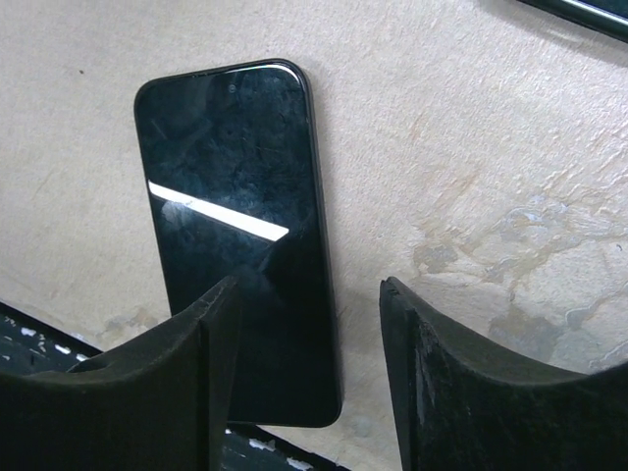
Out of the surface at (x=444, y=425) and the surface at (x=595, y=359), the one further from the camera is the surface at (x=595, y=359).
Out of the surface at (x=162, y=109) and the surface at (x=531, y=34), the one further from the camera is the surface at (x=162, y=109).
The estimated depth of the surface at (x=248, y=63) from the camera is 15.1 cm.
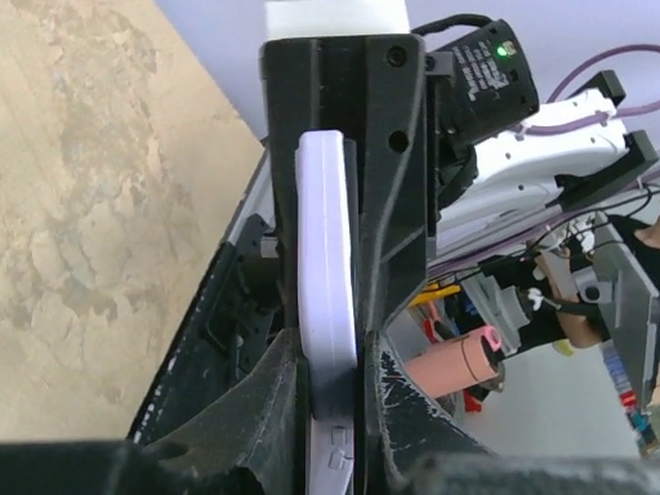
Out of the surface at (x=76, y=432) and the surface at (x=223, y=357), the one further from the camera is the surface at (x=223, y=357).
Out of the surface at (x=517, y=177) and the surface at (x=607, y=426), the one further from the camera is the surface at (x=607, y=426).
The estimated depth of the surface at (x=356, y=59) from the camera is 21.4 cm.
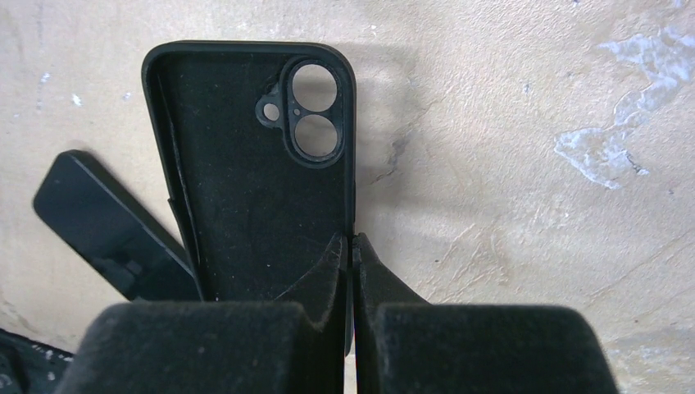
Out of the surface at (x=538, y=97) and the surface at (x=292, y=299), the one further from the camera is the surface at (x=538, y=97).
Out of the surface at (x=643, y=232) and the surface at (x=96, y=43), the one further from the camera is the surface at (x=96, y=43).
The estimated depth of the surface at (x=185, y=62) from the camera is 13.0 cm.
